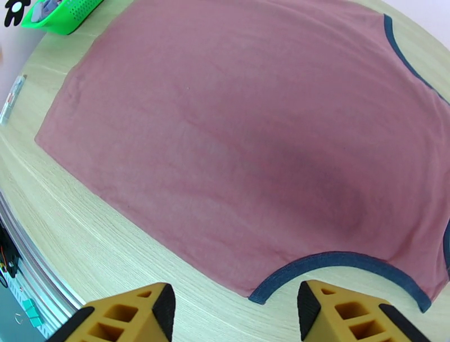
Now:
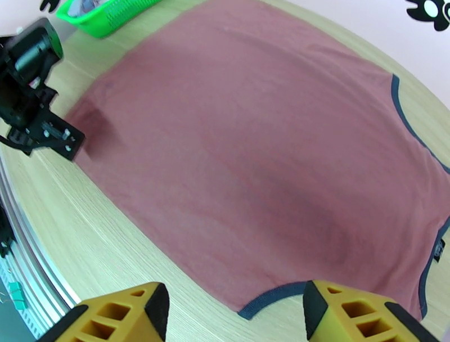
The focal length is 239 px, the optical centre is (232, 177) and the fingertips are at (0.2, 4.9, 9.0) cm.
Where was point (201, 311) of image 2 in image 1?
[209, 300]
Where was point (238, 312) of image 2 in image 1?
[249, 298]
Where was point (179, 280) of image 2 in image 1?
[181, 270]
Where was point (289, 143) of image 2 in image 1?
[280, 98]
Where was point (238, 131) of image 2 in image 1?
[221, 94]
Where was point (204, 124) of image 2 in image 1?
[182, 94]
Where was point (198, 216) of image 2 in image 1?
[190, 196]
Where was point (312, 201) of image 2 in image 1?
[315, 160]
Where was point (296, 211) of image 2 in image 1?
[299, 173]
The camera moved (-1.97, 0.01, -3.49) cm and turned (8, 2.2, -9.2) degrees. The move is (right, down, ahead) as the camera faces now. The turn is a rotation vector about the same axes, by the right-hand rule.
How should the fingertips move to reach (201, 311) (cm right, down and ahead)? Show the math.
Match in image 1: (209, 300)
Lens distortion: too large to triangulate
Depth ≈ 24.3 cm
Right of the camera ≈ -3.7 cm
Down from the camera ≈ 15.7 cm
From the fingertips = (right, down, depth) - fingertips = (-3.7, 15.7, 24.3) - (0.2, 4.9, 9.0) = (-3.9, 10.8, 15.3) cm
If I closed now, would that point be between the fingertips? no
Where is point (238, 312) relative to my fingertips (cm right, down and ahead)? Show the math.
Match in image 1: (249, 298)
Lens distortion: too large to triangulate
Depth ≈ 24.2 cm
Right of the camera ≈ 0.7 cm
Down from the camera ≈ 15.7 cm
From the fingertips = (right, down, depth) - fingertips = (0.7, 15.7, 24.2) - (0.2, 4.9, 9.0) = (0.5, 10.8, 15.2) cm
If I closed now, would that point be between the fingertips? no
